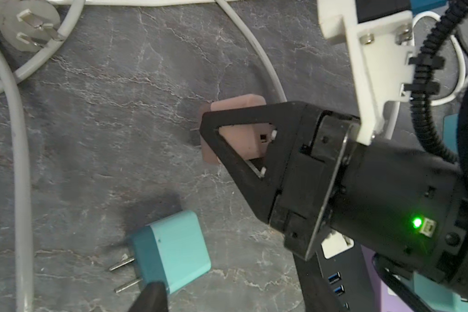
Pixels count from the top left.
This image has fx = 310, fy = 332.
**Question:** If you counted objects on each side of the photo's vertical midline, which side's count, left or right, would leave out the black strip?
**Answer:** left

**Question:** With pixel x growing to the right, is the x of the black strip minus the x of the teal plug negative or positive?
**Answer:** positive

